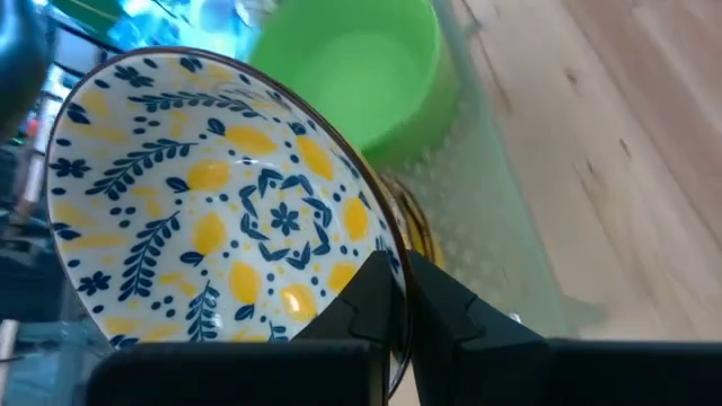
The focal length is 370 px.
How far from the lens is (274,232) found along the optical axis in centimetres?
14.0

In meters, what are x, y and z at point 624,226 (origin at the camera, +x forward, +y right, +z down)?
(0.267, 0.193, 0.014)

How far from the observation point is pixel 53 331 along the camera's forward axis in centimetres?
226.2

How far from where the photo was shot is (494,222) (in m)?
0.192

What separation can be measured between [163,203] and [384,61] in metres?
0.156

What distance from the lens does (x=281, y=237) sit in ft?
0.456

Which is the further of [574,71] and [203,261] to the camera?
[574,71]

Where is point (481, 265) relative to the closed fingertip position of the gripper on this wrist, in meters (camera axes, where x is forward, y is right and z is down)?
(0.083, 0.052, 0.012)

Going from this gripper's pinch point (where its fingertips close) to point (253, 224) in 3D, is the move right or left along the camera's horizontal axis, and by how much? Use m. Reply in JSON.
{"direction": "left", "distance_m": 0.053}

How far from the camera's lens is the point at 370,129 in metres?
0.227

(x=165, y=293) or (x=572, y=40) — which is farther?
(x=572, y=40)

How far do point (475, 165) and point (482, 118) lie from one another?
27 millimetres

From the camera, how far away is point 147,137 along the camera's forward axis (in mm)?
130

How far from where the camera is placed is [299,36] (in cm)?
23.8

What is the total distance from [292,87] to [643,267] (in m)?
0.276

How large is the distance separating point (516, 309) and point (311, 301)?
103mm

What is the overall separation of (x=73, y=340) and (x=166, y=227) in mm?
2893

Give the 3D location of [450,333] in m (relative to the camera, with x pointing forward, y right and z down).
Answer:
(0.062, 0.015, 0.021)

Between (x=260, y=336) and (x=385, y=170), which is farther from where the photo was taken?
(x=385, y=170)

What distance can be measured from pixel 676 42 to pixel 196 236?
350 mm

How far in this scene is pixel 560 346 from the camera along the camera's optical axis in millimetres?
35

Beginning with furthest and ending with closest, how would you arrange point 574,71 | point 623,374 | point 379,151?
point 574,71 > point 379,151 > point 623,374

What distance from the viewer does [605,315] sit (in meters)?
0.264

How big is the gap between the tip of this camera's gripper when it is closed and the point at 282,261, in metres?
0.052

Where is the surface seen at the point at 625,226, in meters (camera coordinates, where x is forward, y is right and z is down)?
(0.267, 0.193, 0.014)

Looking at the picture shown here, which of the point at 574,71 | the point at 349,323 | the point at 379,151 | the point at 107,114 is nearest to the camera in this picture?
the point at 349,323

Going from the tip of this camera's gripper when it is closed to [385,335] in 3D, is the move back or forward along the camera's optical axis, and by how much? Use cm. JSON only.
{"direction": "back", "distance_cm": 4.8}
